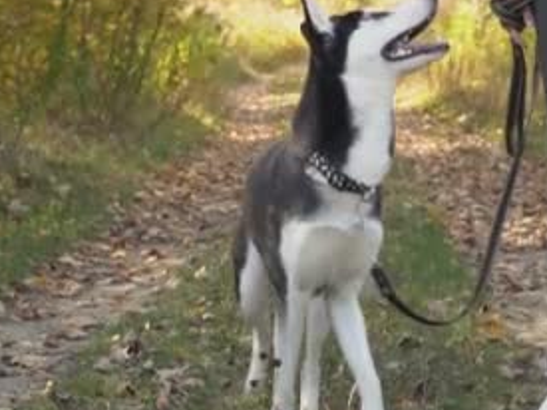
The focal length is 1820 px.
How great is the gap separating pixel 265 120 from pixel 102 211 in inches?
433

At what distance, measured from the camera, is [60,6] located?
13.3 m

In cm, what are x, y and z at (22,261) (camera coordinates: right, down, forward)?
(-125, 28, 909)

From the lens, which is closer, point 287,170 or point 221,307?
point 287,170

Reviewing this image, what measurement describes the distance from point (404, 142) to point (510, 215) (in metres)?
6.57

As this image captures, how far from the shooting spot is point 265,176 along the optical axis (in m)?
5.42

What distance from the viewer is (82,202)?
37.5 feet

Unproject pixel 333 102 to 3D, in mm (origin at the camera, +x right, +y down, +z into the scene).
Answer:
(167, -287, 5094)

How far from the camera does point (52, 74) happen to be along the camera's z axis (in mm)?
13249

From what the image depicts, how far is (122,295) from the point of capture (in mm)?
8680

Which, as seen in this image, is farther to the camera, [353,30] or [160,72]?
[160,72]

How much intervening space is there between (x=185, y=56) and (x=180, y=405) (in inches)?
548

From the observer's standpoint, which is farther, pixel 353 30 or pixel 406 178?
pixel 406 178

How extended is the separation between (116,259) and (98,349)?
301 centimetres

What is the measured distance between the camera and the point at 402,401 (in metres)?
5.70

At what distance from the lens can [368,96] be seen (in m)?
5.07

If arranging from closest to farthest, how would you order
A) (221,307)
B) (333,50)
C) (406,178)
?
(333,50) < (221,307) < (406,178)

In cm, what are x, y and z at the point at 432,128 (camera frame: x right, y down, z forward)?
(175, -84, 1993)

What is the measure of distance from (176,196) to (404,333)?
6753mm

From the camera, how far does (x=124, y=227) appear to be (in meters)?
11.1

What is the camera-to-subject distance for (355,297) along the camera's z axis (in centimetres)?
527

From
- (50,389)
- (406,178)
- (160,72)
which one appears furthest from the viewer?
(160,72)

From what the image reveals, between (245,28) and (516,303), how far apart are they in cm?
2865
